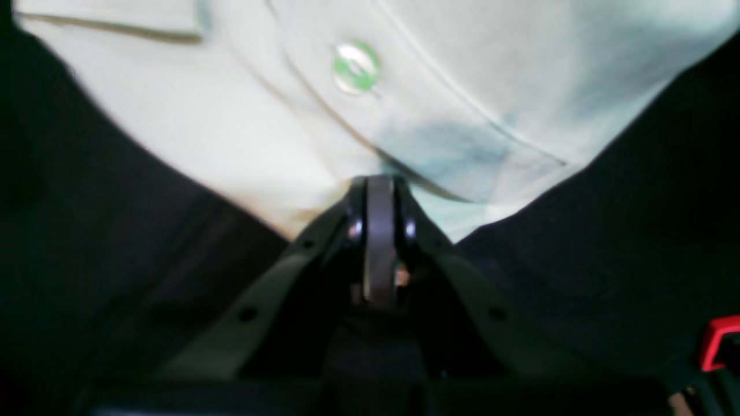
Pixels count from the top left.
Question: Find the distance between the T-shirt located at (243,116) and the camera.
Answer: Approx. 129 millimetres.

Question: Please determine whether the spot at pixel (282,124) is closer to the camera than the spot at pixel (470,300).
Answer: No.

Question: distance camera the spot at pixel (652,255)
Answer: Approx. 136 millimetres.

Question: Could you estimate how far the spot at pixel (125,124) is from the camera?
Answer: Approx. 142 millimetres.

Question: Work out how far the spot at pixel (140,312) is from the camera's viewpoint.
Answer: Approx. 210 millimetres.

